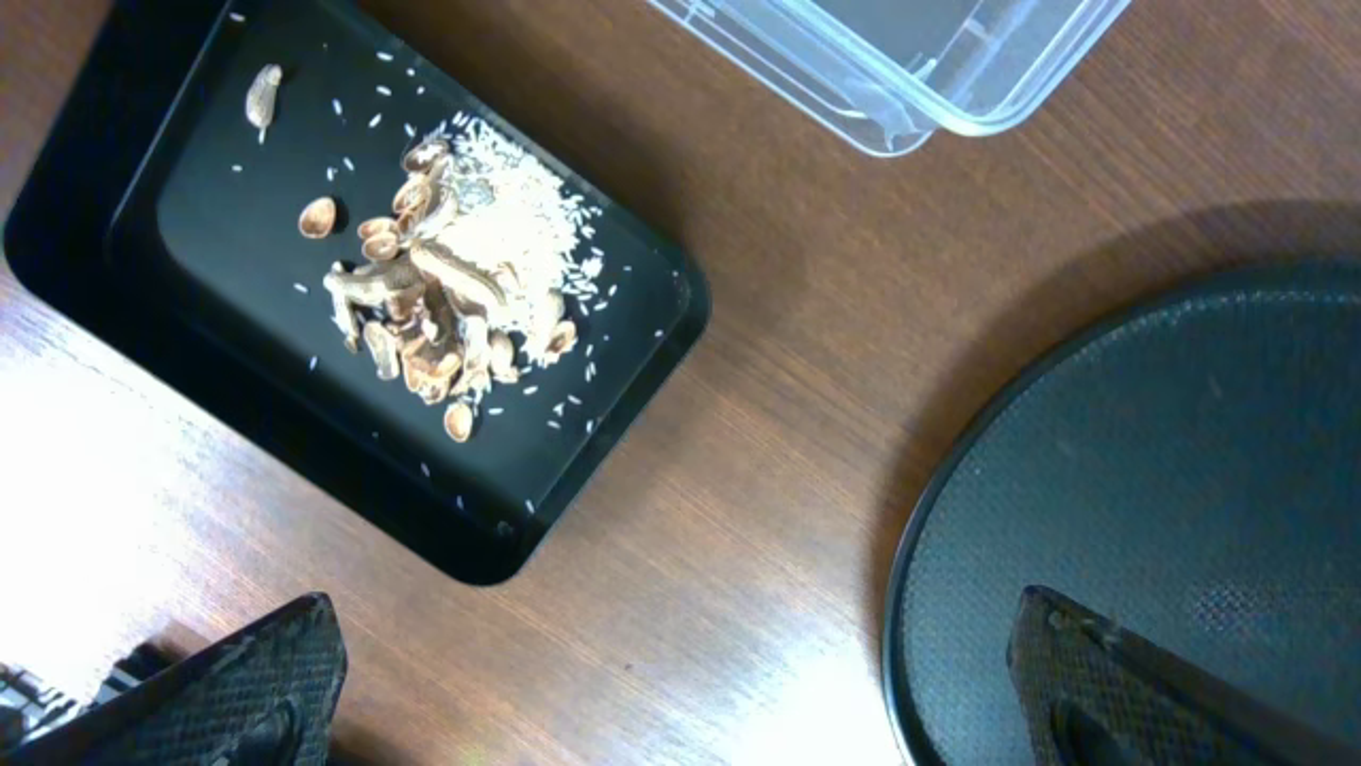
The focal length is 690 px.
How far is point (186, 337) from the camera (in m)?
0.337
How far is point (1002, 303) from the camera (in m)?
0.330
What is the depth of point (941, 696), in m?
0.373
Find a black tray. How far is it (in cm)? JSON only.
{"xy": [154, 243], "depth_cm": 33.5}
